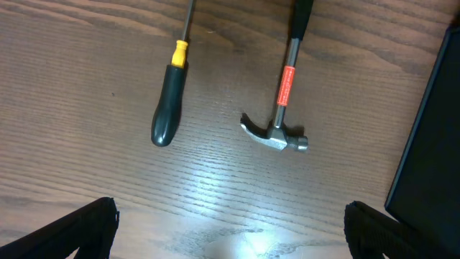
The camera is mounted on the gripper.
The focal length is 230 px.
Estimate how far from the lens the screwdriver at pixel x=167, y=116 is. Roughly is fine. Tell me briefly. Estimated at 0.22m.
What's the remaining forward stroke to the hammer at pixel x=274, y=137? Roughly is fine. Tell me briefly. 0.12m along the approach axis.
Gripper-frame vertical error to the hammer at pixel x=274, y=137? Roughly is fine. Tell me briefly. It's 0.03m down.
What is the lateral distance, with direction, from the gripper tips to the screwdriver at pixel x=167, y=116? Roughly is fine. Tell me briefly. Maybe 0.06m to the left.
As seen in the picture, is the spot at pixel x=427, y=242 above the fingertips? No.
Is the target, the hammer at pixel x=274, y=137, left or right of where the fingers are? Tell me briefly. Pretty sure it's right.
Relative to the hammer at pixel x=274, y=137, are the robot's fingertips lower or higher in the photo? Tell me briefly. The robot's fingertips are lower in the photo.
